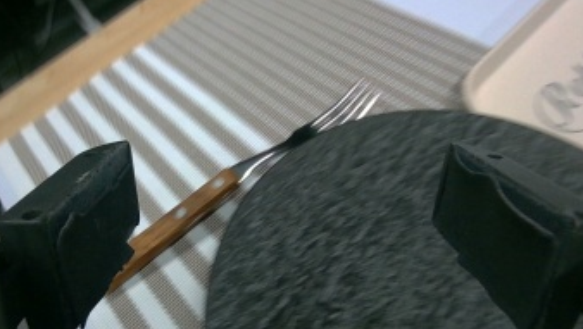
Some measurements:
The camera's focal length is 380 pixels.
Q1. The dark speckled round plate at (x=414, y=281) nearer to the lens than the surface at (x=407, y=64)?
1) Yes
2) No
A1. 1

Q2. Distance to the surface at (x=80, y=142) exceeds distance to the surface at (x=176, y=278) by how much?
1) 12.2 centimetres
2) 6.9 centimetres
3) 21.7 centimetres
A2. 2

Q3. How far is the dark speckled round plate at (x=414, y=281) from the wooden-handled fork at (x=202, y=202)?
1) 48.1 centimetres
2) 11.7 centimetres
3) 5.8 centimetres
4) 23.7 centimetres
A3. 2

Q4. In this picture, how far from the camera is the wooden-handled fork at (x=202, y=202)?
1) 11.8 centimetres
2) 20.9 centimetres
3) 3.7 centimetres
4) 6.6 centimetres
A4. 2

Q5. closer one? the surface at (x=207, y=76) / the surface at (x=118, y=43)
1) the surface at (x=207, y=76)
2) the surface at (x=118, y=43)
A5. 1

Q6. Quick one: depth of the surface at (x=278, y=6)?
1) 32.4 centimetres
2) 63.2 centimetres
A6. 1

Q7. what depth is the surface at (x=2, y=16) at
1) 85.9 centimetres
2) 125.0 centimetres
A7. 2

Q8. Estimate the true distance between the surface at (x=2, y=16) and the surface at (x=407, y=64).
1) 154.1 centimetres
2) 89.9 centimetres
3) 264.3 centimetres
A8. 1

